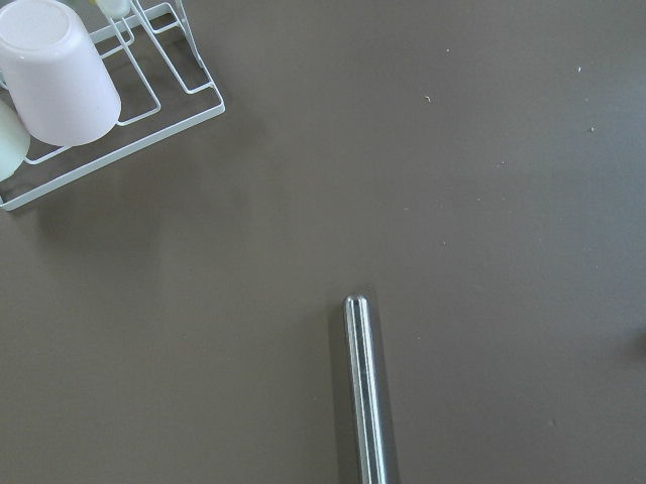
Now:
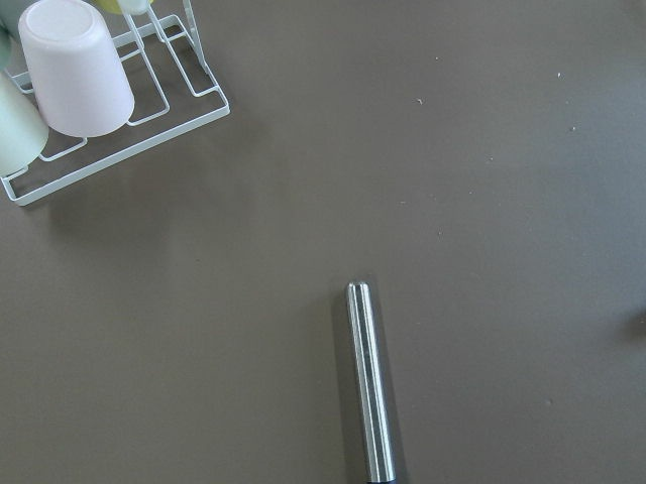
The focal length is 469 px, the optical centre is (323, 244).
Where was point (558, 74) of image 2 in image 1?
[578, 68]
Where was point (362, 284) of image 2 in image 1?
[361, 299]
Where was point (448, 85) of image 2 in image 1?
[459, 80]
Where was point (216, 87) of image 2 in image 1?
[210, 83]
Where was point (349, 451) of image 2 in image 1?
[343, 470]
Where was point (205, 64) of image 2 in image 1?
[199, 57]
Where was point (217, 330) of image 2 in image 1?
[210, 343]
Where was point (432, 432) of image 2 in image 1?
[429, 451]
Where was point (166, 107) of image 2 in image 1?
[157, 105]
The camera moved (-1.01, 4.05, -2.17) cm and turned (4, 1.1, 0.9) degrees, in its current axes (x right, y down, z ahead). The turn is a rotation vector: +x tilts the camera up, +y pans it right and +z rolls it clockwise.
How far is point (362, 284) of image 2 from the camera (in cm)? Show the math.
Same point in image 1: (361, 299)
Lens distortion: small
With the camera's turn undone = (361, 299) rotated by (-4, -1.1, -0.9) degrees = (353, 332)
Disparity in y = 332 - 284 = 48 px
Pixels from centre = 332 - 244 = 88 px
Depth = (focal length * move down - pixels from centre * move ahead) / disparity = (469 * 4.05 - 88 * (-2.17)) / 48 = (1899.45 - (-190.96)) / 48 = 2090.41 / 48 = 43.6 cm
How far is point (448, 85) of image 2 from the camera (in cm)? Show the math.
Same point in image 1: (459, 80)
Lens distortion: small
With the camera's turn undone = (459, 80) rotated by (-4, -1.1, -0.9) degrees = (444, 115)
Disparity in y = 115 - 85 = 30 px
Pixels from centre = 115 - 244 = -129 px
Depth = (focal length * move down - pixels from centre * move ahead) / disparity = (469 * 4.05 - (-129) * (-2.17)) / 30 = (1899.45 - 279.93) / 30 = 1619.52 / 30 = 54.0 cm
